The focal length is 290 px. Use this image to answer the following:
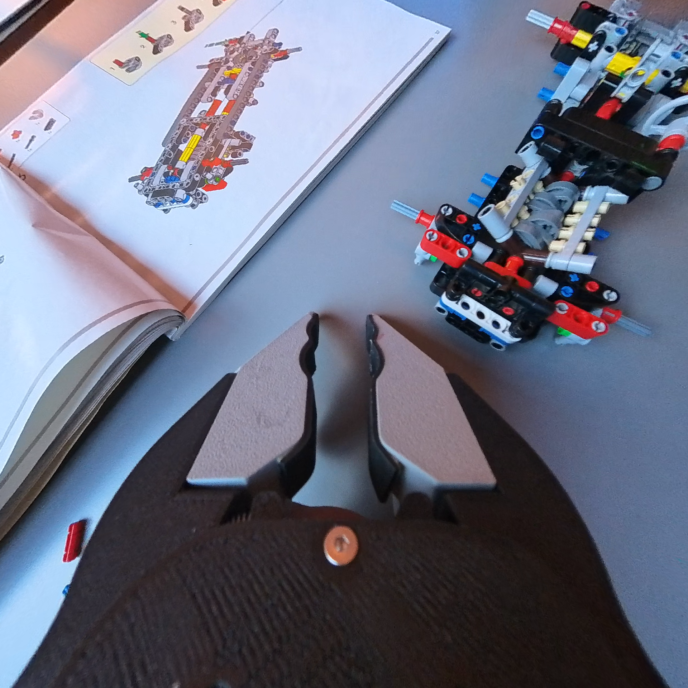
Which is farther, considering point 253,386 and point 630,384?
point 630,384

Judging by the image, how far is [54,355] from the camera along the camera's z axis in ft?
0.371

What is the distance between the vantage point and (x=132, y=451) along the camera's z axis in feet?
0.468

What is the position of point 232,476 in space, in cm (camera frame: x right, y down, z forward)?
(-2.5, 3.0, 6.5)

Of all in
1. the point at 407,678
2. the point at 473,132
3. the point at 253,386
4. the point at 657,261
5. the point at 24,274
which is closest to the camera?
the point at 407,678

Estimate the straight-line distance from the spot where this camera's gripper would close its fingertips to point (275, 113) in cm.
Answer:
14.4

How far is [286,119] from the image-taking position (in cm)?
18.4

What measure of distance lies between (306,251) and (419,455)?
0.432ft

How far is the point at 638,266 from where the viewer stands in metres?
0.156

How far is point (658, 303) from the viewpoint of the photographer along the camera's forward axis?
0.493 ft

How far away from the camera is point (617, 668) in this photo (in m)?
0.039

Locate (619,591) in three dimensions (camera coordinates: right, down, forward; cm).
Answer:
(11.5, 10.3, 12.0)

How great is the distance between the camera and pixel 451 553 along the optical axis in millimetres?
49

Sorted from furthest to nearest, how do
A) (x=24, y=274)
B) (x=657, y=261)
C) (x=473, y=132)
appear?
1. (x=473, y=132)
2. (x=657, y=261)
3. (x=24, y=274)

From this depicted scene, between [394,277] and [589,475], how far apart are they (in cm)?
13.1

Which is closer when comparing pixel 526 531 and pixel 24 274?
pixel 526 531

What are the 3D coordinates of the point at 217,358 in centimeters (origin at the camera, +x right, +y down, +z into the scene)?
(-6.7, 0.8, 15.3)

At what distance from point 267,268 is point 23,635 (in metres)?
0.198

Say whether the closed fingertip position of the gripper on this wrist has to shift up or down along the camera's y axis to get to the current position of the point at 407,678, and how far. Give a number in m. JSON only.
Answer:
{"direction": "down", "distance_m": 0.058}

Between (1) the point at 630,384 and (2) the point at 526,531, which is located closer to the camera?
(2) the point at 526,531

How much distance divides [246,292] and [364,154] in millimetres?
114

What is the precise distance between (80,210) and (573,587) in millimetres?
261

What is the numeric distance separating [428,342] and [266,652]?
13.1 centimetres

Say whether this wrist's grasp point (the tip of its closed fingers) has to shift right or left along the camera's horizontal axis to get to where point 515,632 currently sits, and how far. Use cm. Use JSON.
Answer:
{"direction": "right", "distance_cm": 2.5}

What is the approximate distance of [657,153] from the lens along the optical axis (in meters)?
0.114

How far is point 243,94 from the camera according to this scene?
0.190 m

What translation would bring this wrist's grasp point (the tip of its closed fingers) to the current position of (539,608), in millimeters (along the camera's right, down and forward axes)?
(29, 54, -109)
